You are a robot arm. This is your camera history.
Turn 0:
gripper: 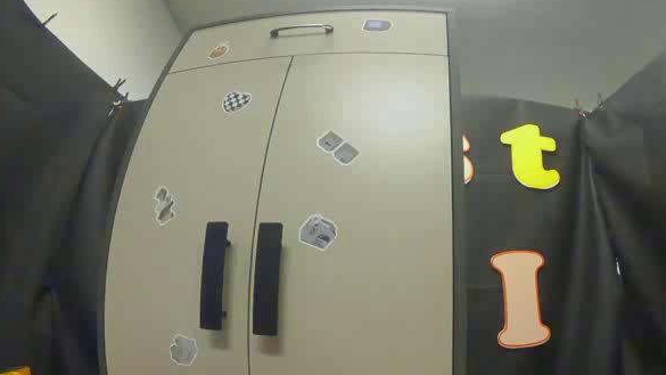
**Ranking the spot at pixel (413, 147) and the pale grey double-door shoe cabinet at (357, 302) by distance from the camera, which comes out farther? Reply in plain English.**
That's the spot at pixel (413, 147).

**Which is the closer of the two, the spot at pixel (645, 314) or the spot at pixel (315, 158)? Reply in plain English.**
The spot at pixel (315, 158), I think.

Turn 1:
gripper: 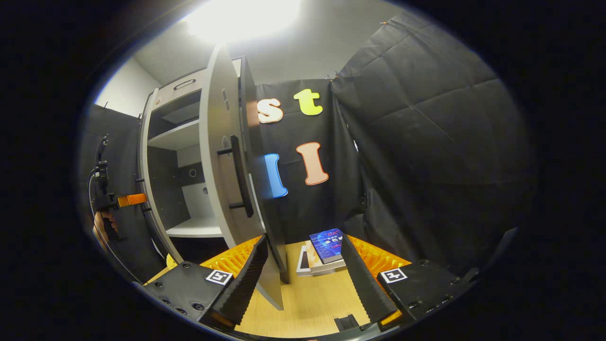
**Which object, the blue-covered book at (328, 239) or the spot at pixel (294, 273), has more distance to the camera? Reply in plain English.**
The blue-covered book at (328, 239) sits farther back.

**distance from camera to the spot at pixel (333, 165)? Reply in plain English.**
1064 mm.

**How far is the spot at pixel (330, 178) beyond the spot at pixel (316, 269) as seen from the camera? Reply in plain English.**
542 mm behind.

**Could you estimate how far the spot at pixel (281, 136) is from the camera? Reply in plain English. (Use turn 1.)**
1013 mm or so.

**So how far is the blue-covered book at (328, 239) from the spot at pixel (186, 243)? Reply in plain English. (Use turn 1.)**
Roughly 711 mm.

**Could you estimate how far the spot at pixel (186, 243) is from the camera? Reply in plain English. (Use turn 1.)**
The depth is 510 mm.

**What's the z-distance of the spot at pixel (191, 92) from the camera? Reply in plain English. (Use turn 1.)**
Looks like 378 mm.

